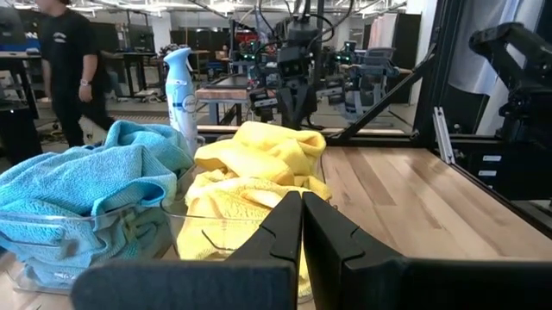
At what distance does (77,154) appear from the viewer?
300 millimetres

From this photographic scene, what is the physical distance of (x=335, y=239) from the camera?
67 mm

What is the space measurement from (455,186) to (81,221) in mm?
580

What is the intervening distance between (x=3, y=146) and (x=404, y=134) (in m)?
3.408

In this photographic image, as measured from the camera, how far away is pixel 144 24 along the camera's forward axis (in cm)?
419.8

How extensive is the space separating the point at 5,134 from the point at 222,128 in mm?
2922

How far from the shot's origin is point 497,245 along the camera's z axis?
0.363m

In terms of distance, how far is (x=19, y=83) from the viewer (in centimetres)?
335.3

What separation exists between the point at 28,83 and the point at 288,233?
184.67 inches

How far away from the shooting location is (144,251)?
1.046 feet

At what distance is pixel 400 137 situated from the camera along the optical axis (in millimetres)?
761

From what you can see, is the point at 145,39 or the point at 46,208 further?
the point at 145,39

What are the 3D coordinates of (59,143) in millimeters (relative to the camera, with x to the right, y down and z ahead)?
(-2439, -165, 3076)

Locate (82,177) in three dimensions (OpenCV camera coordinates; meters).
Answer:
(-0.185, 0.019, 0.262)

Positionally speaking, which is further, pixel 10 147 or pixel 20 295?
pixel 10 147

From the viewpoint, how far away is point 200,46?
13.913 feet

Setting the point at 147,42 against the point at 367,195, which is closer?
the point at 367,195
